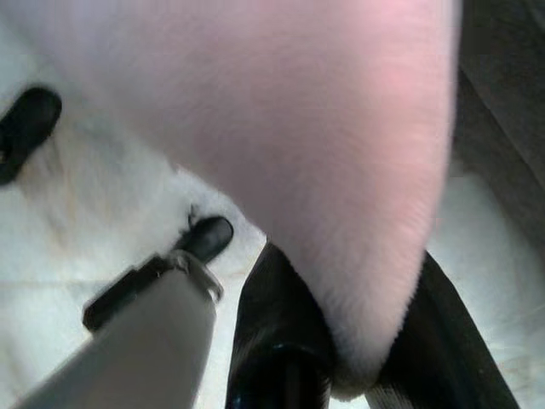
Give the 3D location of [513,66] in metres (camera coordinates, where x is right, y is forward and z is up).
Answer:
(0.266, 0.377, 0.142)

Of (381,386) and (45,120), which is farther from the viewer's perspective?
(45,120)

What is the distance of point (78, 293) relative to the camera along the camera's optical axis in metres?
0.60

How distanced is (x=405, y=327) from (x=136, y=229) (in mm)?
599

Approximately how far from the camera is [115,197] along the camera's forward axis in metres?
0.58

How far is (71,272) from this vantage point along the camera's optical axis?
1.940 ft

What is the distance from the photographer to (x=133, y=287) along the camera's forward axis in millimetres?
272

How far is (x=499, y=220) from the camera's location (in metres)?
0.81

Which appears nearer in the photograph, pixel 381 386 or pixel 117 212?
pixel 381 386

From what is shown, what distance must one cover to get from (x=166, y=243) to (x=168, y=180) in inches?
4.43

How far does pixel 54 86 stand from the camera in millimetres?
561

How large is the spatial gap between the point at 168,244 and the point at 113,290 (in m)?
0.33

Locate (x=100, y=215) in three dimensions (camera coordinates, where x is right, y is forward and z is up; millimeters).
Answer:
(-296, 586, -33)

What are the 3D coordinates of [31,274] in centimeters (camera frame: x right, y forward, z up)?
(-41.4, 58.5, -13.6)

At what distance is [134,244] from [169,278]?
0.37m

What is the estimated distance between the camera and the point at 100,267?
1.951ft

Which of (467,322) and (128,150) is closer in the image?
(467,322)

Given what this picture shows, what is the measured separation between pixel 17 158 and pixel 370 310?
0.68m

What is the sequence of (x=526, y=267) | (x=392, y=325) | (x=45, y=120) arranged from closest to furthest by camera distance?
(x=392, y=325) < (x=45, y=120) < (x=526, y=267)

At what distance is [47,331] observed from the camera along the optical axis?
1.959 feet

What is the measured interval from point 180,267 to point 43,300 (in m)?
0.47

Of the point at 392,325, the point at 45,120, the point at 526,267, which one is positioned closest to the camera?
the point at 392,325

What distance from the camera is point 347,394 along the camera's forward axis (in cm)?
6.0
